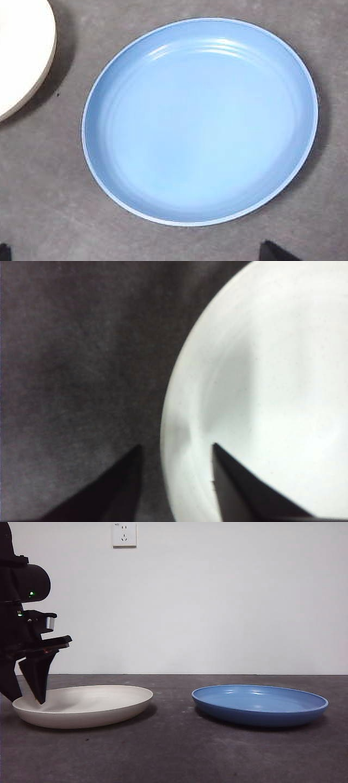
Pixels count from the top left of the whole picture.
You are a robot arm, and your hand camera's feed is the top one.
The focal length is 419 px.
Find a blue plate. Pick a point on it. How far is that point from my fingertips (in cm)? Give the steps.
Where the fingertips would meet: pixel (138, 256), depth ≈ 12.3 cm
Blue plate: pixel (200, 120), depth ≈ 37.9 cm
Forward = object depth − fingertip depth = 37.9 − 12.3 = 25.6 cm
Right of the fingertips ≈ 5.7 cm
Down from the fingertips ≈ -6.1 cm
Total distance = √(forward² + right² + down²) = √(25.6² + 5.7² + (-6.1)²) = 26.9 cm
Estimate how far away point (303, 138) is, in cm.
33.2
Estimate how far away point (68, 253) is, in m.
0.365
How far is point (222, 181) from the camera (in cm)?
35.1
